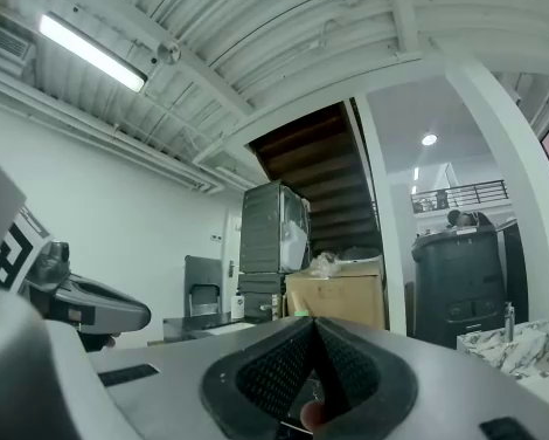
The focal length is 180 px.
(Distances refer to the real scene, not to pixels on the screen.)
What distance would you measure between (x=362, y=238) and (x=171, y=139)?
3.284 metres

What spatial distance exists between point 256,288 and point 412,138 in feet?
19.174

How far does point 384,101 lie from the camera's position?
3.241 metres

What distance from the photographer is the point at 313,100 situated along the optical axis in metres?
1.467

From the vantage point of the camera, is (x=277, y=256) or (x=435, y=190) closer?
(x=277, y=256)

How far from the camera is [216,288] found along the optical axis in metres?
2.802

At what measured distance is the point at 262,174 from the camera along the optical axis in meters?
2.827

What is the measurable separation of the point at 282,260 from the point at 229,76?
6.073 feet

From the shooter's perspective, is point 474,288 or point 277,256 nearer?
point 474,288

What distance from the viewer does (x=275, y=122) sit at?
1.784 metres

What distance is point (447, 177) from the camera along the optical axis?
428.8cm

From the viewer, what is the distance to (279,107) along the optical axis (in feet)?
5.258

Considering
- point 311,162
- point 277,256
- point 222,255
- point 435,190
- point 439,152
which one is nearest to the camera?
point 277,256

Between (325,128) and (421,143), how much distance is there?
15.568ft

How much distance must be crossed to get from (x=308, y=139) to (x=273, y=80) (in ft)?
2.554

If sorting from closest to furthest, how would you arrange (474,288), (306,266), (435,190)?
(474,288) → (306,266) → (435,190)

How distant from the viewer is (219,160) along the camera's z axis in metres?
2.793

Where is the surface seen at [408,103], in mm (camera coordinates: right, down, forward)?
(3076, -2937, 3093)

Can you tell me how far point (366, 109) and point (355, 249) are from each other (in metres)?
1.357

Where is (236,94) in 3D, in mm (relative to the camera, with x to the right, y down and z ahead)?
(-448, -1318, 1698)

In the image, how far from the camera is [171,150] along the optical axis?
258.6 centimetres

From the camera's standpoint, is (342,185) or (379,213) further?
(342,185)

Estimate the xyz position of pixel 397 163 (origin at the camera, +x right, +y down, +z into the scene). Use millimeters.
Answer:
(4058, -2001, 4911)
